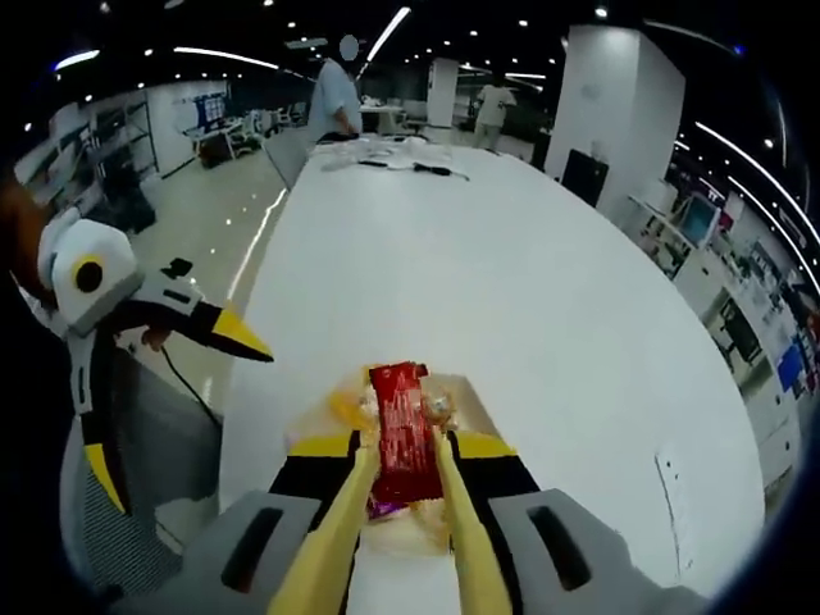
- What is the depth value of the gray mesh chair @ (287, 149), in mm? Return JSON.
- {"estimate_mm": 829}
